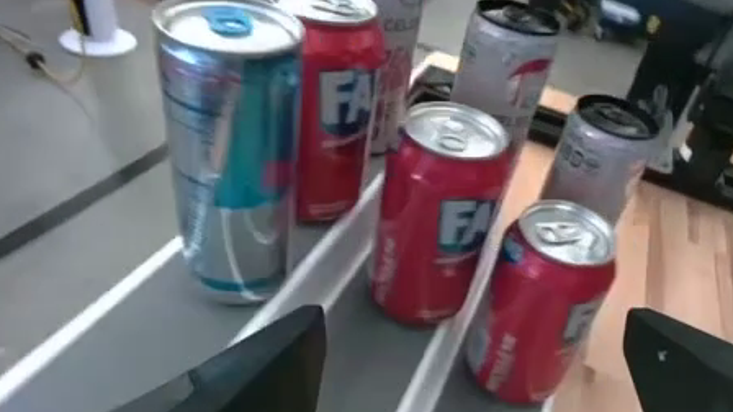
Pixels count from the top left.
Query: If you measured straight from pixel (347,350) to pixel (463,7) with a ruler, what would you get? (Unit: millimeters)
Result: Looks like 3641 millimeters.
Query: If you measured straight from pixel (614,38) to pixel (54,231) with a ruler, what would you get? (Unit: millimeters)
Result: Looks like 3478 millimeters.
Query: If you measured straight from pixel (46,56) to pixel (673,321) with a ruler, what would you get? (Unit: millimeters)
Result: Looks like 2784 millimeters.
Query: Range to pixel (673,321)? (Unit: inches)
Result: I'd say 3.6 inches.
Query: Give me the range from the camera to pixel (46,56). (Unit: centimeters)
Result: Close to 241.7 centimeters.
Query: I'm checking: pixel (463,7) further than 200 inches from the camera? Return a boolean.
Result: False
